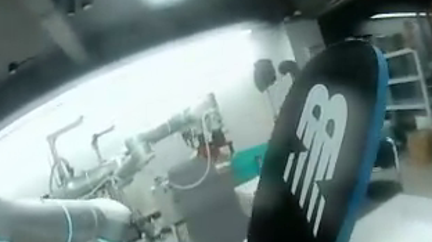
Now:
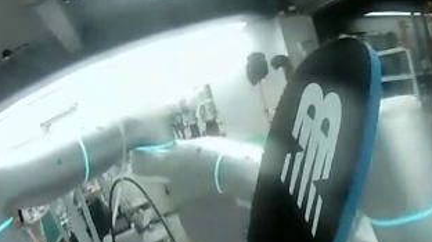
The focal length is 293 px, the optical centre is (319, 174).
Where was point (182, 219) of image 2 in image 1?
[189, 227]
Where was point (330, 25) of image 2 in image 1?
[336, 29]
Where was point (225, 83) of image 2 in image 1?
[232, 91]
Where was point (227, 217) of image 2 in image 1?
[233, 224]
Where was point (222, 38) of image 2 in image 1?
[228, 45]
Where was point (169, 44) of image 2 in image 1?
[175, 54]
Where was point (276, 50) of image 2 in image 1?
[283, 56]
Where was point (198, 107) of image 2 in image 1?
[203, 116]
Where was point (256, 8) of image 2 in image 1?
[262, 15]
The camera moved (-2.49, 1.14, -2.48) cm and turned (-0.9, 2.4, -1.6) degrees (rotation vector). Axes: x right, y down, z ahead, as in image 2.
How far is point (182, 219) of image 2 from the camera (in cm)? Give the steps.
Same point in image 1: (189, 227)
Lens distortion: too large to triangulate
Depth ≈ 141.4 cm
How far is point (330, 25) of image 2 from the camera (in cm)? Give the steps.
Same point in image 1: (336, 29)
Lens distortion: too large to triangulate
Depth ≈ 495.1 cm
